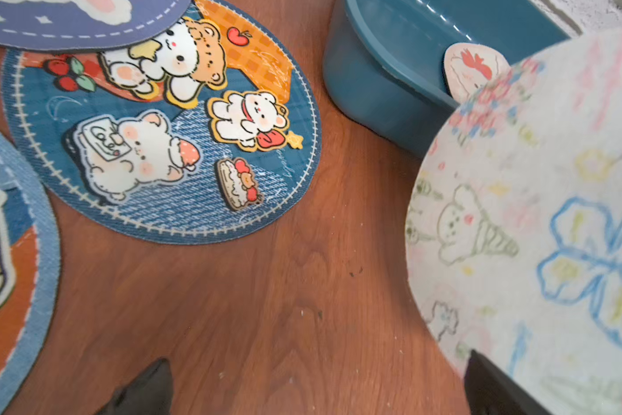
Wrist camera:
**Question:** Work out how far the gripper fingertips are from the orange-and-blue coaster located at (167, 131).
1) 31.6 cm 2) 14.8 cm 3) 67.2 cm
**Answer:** 2) 14.8 cm

